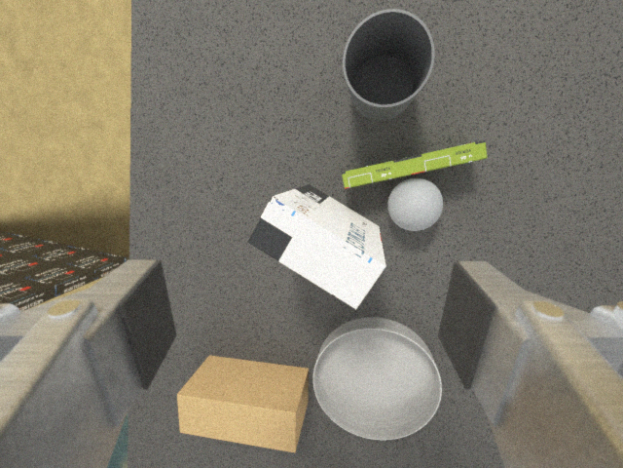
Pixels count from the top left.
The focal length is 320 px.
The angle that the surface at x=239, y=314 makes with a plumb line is 90°.
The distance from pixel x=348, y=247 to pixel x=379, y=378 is 20.5 cm.
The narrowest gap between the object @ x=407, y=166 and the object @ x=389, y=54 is 3.3 cm.
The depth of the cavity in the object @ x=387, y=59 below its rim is 7.4 cm.
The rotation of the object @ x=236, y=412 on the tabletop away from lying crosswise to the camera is 1°.
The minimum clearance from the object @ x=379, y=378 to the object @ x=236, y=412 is 0.9 cm.
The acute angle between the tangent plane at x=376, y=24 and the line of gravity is 0°.
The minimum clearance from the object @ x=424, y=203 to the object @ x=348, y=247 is 1.4 cm.
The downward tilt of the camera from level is 74°.
